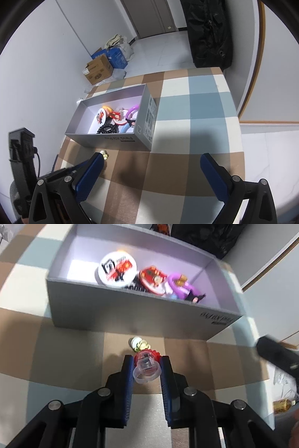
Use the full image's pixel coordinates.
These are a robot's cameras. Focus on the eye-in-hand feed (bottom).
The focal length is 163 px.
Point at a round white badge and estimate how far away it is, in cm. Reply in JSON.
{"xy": [116, 270], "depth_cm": 16.9}
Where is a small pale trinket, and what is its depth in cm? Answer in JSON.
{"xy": [139, 343], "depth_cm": 15.3}
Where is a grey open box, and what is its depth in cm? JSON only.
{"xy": [119, 310], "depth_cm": 12.5}
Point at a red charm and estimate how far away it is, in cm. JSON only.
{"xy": [153, 276], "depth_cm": 18.5}
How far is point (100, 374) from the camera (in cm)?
13.2
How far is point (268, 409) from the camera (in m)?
0.18
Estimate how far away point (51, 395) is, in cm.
10.5
